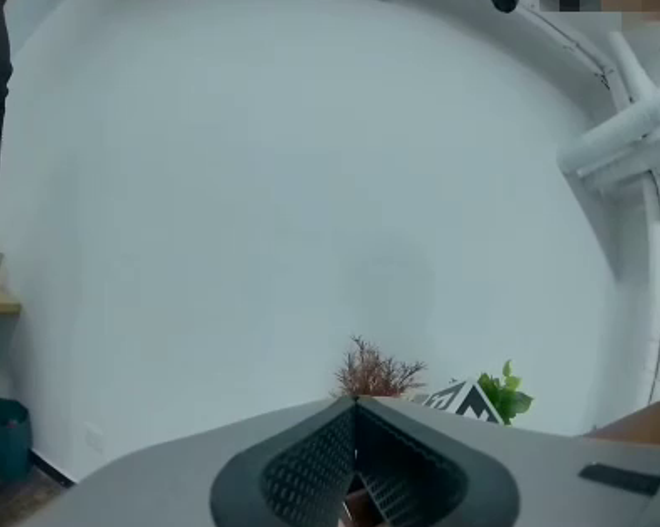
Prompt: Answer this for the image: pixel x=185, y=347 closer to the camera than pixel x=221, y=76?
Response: Yes

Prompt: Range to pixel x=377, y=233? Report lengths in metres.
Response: 0.76 m

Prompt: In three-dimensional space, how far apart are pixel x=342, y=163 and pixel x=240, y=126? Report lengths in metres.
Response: 0.37 m

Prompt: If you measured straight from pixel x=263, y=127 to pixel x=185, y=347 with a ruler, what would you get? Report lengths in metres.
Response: 0.73 m

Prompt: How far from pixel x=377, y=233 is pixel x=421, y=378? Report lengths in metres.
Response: 0.47 m

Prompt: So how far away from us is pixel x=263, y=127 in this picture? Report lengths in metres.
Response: 0.80 m

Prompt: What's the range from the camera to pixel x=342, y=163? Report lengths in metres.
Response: 0.79 m

